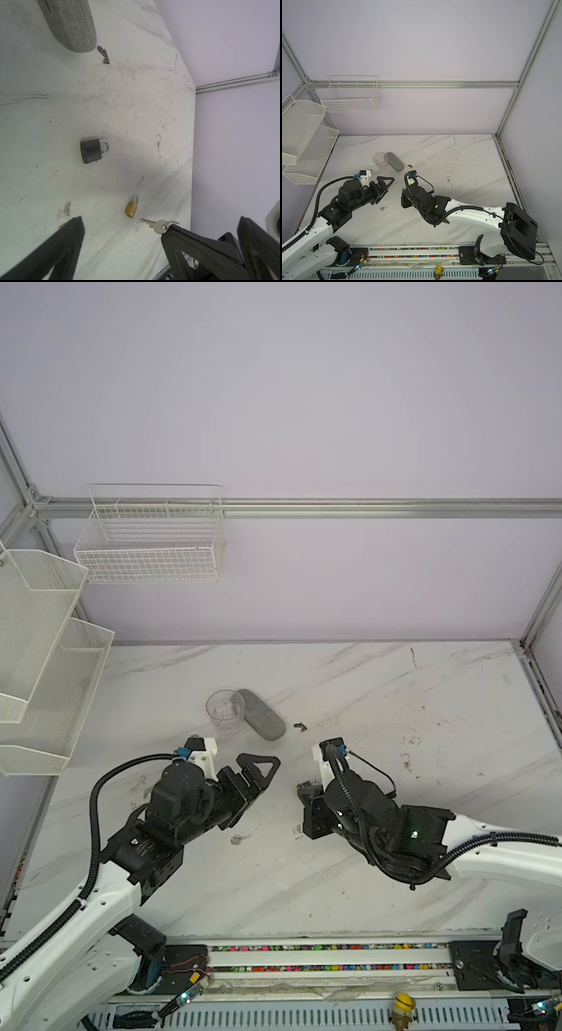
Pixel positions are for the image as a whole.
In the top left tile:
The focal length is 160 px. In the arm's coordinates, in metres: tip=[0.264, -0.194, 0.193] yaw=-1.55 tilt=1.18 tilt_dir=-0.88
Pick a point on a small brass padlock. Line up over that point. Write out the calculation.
Small brass padlock: pixel (132, 209)
Going straight down, the gripper lands at: (17, 199)
Error right in the image ≈ 0.190 m
Error up in the image ≈ -0.053 m
Image right, in the arm's axes = (cos(yaw), sin(yaw)) = (cos(-1.55), sin(-1.55)) = (0.021, -1.000)
Image up, in the arm's axes = (-sin(yaw), cos(yaw)) = (1.000, 0.021)
Move = error right * image right + error up * image up = 0.190 * (0.021, -1.000) + (-0.053) * (1.000, 0.021) = (-0.049, -0.191) m
Target = tip + move = (0.264, -0.194) + (-0.049, -0.191) = (0.215, -0.385) m
Distance to move = sqrt((-0.049)^2 + (-0.191)^2) = 0.197 m
Lined up before moving (within 0.02 m)? 0.197 >= 0.02, so no
